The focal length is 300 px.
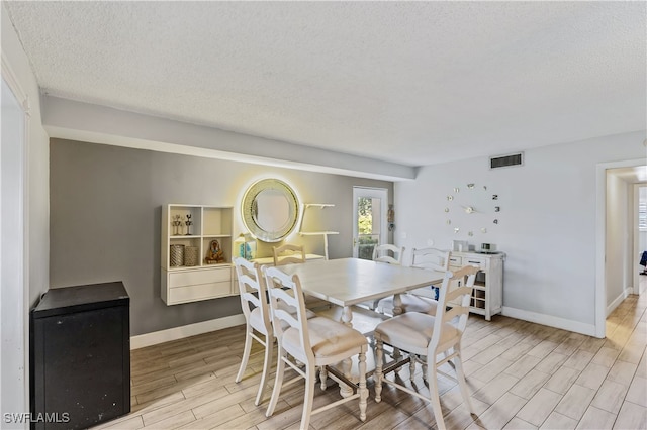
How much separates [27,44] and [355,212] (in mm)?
4376

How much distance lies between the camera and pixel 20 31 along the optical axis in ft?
4.97

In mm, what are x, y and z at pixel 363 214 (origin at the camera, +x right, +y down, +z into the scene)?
(729, -9, 5492)

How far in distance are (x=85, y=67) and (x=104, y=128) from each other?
0.77 metres

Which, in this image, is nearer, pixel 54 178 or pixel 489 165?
pixel 54 178

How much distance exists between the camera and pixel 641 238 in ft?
24.9

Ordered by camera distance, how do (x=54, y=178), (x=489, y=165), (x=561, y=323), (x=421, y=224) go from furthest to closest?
(x=421, y=224) → (x=489, y=165) → (x=561, y=323) → (x=54, y=178)

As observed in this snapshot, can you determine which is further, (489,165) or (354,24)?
(489,165)

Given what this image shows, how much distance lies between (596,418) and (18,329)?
3671 millimetres

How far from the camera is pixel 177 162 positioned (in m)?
3.45

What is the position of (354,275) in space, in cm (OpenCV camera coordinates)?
(29, 56, 281)

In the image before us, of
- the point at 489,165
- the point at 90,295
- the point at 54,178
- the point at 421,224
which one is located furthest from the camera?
the point at 421,224

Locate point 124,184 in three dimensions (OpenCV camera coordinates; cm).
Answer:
(-206, -32, 312)

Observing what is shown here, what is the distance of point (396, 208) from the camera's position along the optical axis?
229 inches

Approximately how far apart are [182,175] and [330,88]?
217 cm

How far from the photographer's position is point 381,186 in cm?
567

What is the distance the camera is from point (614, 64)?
5.99 feet

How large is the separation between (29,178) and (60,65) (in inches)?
28.5

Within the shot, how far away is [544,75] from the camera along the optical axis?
196cm

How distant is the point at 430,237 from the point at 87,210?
475 centimetres

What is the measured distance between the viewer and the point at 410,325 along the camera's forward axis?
87.4 inches

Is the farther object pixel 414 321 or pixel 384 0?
pixel 414 321

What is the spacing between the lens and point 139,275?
3217 mm
